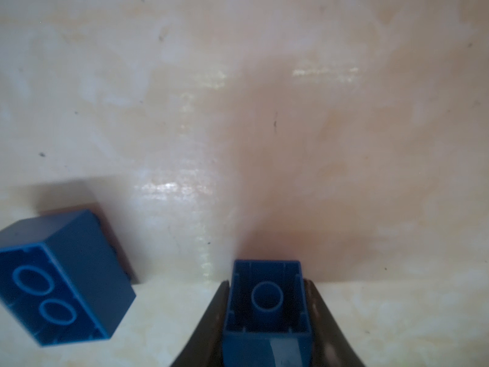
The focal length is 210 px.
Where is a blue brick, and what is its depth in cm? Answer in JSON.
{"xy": [255, 346], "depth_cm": 7.0}
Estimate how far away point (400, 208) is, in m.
0.088
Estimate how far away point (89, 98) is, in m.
0.072
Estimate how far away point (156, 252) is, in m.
0.098
